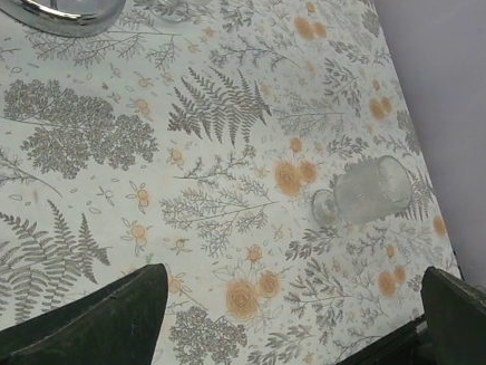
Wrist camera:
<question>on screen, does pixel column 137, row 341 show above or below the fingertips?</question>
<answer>In the photo, pixel column 137, row 341 is below the fingertips.</answer>
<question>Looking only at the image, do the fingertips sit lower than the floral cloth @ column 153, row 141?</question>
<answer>Yes.</answer>
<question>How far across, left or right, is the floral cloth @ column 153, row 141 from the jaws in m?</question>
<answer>Seen from the wrist camera, the floral cloth @ column 153, row 141 is offset from the fingertips by 0.15 m to the left.</answer>
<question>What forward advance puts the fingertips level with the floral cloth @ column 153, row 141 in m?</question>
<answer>Only counting the approach direction, the floral cloth @ column 153, row 141 is forward of the fingertip plane by 0.26 m.</answer>
